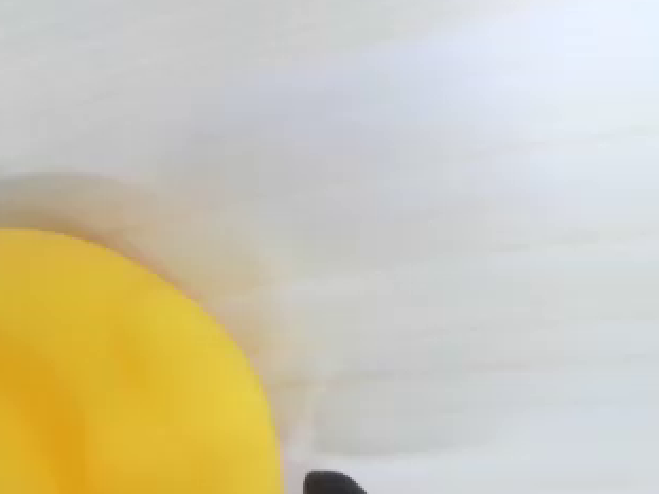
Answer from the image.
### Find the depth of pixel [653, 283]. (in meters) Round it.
0.12m.

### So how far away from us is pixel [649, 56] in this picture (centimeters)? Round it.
12cm.

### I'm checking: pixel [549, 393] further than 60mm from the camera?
Yes.

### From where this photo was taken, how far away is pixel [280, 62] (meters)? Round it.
0.12m.

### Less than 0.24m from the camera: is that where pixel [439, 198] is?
Yes.

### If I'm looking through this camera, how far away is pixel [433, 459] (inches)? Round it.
5in.

